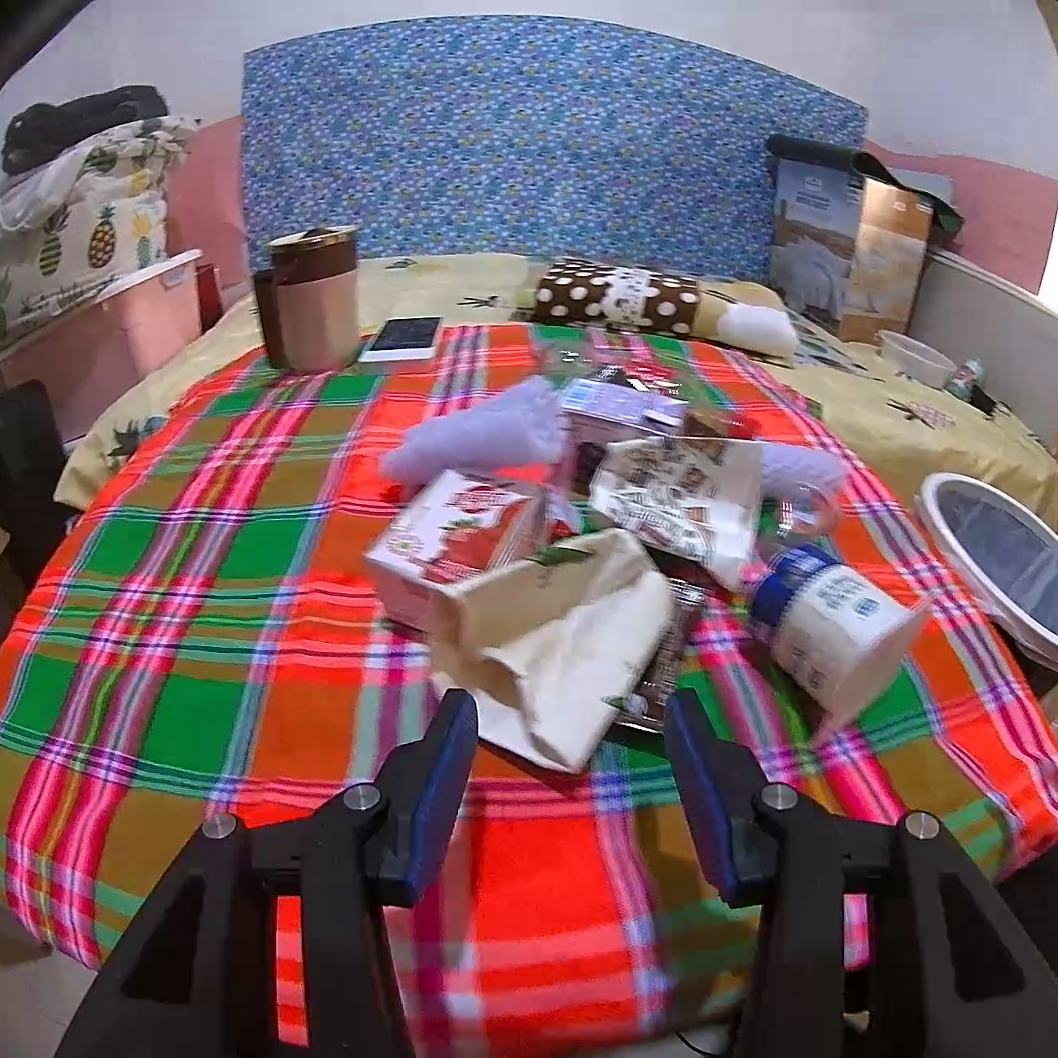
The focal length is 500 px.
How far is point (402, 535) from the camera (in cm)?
19.0
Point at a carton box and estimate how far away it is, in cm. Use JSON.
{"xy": [858, 243], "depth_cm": 91.4}
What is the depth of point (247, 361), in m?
0.411
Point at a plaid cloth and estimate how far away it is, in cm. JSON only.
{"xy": [198, 618], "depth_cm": 18.3}
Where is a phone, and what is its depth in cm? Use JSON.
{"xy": [406, 338], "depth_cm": 43.2}
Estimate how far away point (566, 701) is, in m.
0.158
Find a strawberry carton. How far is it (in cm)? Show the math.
Pixel: (459, 536)
Edges: (378, 595), (516, 491)
Apparent size = sqrt((516 - 378)^2 + (595 - 491)^2) = 173 px
True size ≈ 7.2 cm
Depth = focal length * true size / apparent size = 500 * 7.2 / 173 = 20.8 cm
